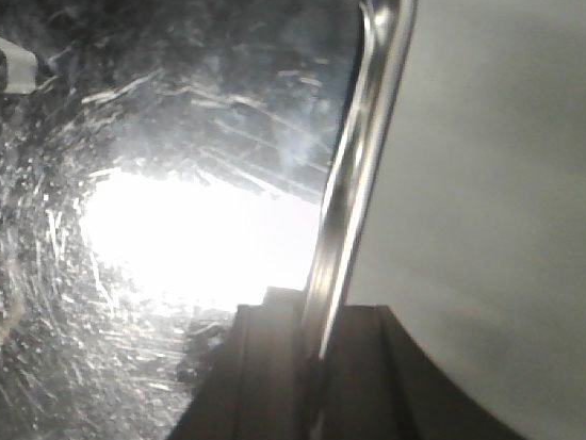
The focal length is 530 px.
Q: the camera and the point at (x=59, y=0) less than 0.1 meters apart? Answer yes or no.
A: No
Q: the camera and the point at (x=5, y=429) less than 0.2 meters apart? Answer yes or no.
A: Yes
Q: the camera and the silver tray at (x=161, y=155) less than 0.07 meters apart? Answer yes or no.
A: No
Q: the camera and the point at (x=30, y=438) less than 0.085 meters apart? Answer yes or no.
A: No
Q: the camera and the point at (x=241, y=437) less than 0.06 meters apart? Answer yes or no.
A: No
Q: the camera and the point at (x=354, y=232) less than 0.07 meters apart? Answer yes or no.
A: No
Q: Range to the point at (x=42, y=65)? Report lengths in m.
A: 0.154 meters
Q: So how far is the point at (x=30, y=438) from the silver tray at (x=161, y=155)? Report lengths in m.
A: 0.089 meters
